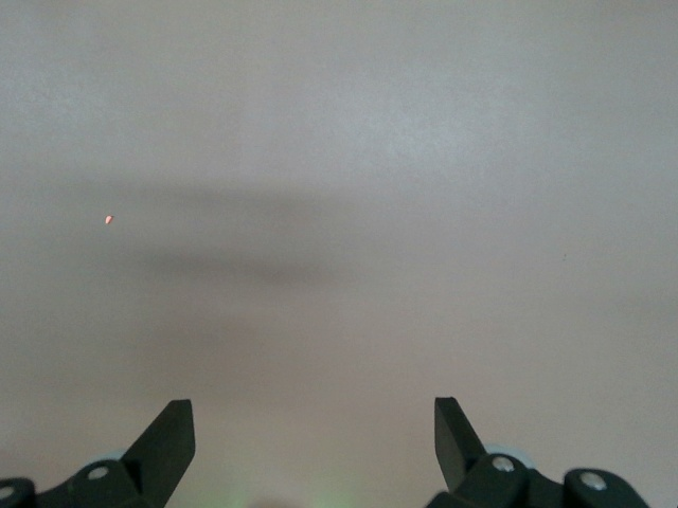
The real-world distance between point column 155, row 205 and point column 39, row 249 is approximately 18.4 centimetres.
Point column 578, row 484 lies at a distance from point column 477, row 209 of about 50.4 centimetres.
The z-distance from the camera to point column 477, row 209 is 56.6 centimetres.
Between point column 578, row 484 and point column 313, row 456, the object deeper in the scene is point column 313, row 456.
The real-world distance between point column 313, row 456 and point column 514, row 403 is approximately 33.1 centimetres.
